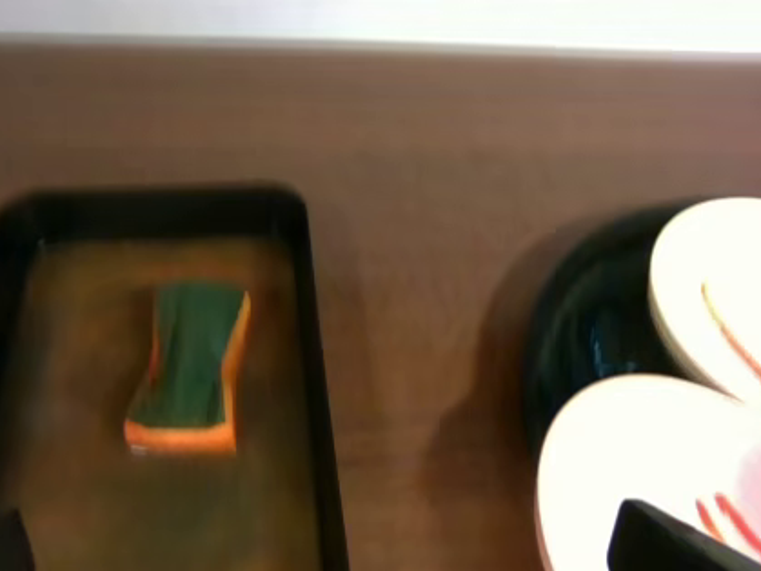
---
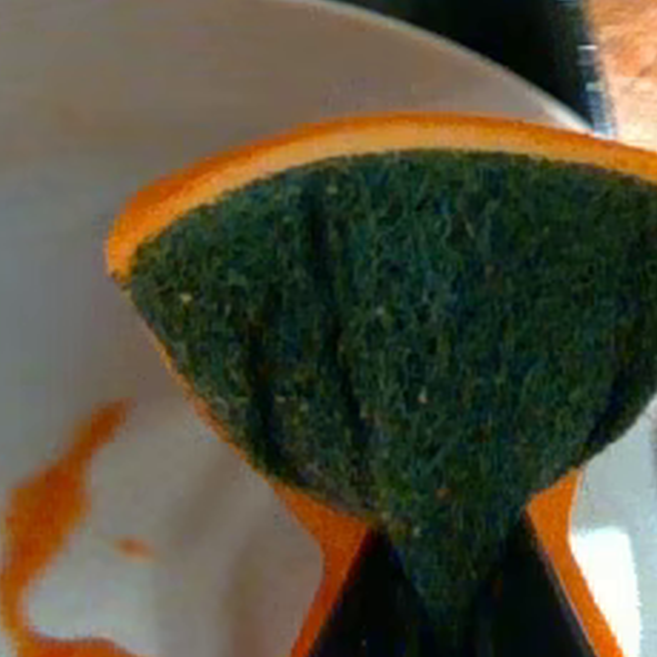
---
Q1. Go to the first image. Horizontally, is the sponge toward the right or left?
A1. left

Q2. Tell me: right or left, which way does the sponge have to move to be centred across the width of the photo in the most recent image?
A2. left

